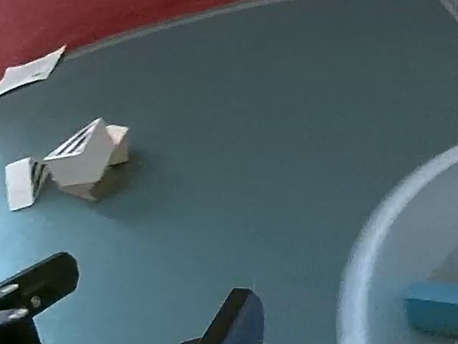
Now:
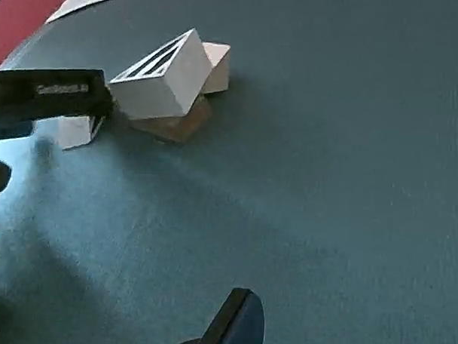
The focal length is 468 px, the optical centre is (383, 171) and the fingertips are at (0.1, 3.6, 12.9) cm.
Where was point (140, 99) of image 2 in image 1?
[65, 171]
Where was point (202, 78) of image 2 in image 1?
[108, 153]
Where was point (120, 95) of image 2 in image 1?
[52, 168]
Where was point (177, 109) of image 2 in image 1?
[92, 177]
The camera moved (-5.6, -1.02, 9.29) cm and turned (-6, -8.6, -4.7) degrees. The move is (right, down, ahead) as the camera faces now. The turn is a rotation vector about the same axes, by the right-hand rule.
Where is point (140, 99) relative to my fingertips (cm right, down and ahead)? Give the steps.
Same point in image 1: (65, 171)
Lens distortion: too large to triangulate
Depth by eye: about 23.5 cm
Right of the camera: about -13.7 cm
Down from the camera: about -4.0 cm
From the fingertips = (right, down, depth) - fingertips = (-13.7, -4.0, 23.5) - (0.1, 3.6, 12.9) = (-13.8, -7.6, 10.6) cm
Between the fingers? no
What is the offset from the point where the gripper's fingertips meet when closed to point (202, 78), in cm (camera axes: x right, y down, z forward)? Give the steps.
Same point in image 1: (108, 153)
Lens distortion: too large to triangulate
Depth by eye: about 26.1 cm
Right of the camera: about -10.9 cm
Down from the camera: about -5.6 cm
From the fingertips = (right, down, depth) - fingertips = (-10.9, -5.6, 26.1) - (0.1, 3.6, 12.9) = (-11.0, -9.2, 13.2) cm
Between the fingers? no
